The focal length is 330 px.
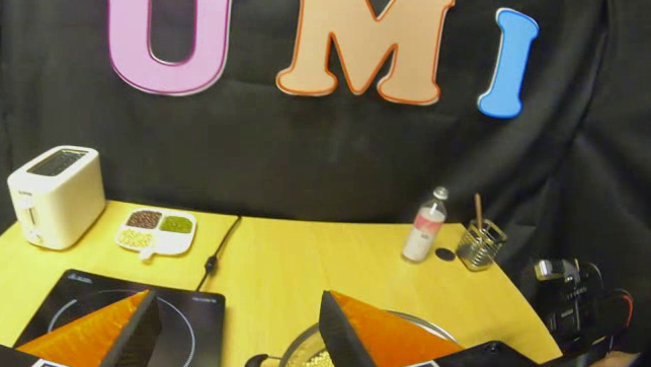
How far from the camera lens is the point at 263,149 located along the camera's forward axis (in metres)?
0.65

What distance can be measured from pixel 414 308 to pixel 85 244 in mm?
655

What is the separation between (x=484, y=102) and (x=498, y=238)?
35.4 cm

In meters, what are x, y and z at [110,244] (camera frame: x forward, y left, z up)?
(0.521, 0.407, -0.149)

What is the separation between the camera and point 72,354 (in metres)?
0.07

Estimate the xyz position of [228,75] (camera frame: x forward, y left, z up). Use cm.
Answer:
(55.1, 17.5, 22.9)

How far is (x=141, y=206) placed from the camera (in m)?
0.67

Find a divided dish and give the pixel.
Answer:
[156, 230]

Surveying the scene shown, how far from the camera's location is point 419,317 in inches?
21.63

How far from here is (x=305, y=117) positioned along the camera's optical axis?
2.028ft

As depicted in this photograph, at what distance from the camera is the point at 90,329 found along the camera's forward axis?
8.8 centimetres

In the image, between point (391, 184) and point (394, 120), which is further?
point (391, 184)

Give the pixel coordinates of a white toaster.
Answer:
(57, 195)

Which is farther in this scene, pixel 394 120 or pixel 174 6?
pixel 394 120

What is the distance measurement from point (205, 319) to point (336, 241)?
1.215 ft

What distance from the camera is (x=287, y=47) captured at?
0.54 metres

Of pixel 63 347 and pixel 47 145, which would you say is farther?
pixel 47 145

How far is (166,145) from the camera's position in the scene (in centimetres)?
60.7

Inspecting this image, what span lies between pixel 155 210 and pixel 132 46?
410mm
